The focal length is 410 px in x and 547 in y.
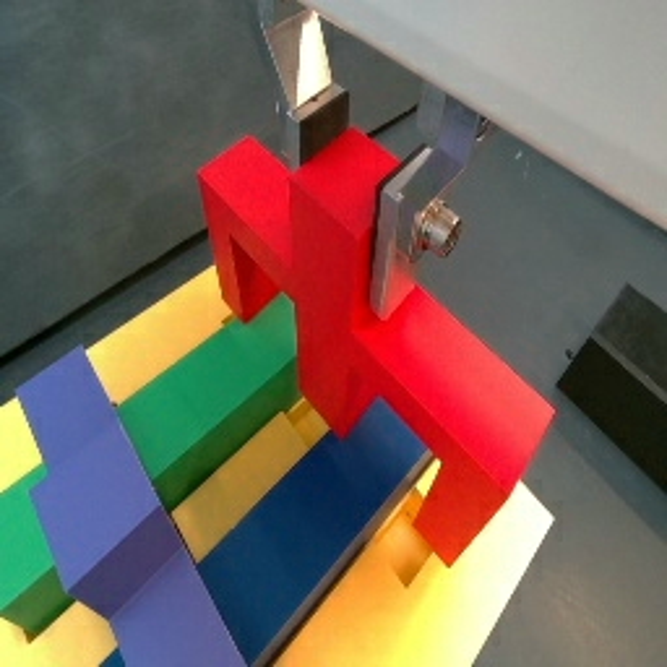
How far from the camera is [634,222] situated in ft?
1.410

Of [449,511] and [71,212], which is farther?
[71,212]

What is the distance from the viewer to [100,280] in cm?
32.3

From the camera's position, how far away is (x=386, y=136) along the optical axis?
0.474m

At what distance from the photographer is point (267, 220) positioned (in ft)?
0.556

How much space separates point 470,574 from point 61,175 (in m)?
0.341

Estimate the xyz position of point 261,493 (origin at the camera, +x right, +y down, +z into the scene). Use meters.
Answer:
(-0.033, 0.061, 0.209)

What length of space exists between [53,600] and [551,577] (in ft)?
0.890

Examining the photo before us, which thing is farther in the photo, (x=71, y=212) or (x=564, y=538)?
(x=71, y=212)

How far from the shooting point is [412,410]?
5.44 inches

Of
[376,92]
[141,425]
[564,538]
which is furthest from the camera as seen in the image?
[376,92]

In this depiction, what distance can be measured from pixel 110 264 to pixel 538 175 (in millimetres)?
443

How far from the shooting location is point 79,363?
7.44 inches

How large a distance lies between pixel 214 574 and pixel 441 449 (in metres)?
0.099

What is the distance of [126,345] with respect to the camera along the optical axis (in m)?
0.247

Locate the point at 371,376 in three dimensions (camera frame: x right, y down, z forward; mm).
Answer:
(17, 11, 149)

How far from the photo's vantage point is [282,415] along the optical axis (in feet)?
0.760

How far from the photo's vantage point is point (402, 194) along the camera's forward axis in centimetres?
10.9

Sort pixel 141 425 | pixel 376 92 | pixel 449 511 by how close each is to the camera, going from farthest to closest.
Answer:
pixel 376 92, pixel 141 425, pixel 449 511

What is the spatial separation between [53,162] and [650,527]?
465mm

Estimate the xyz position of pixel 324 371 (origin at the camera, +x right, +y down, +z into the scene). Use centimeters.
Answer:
(-0.1, 1.1, 17.6)

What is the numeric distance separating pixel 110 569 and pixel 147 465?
0.198 ft

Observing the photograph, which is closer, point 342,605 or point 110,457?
point 110,457
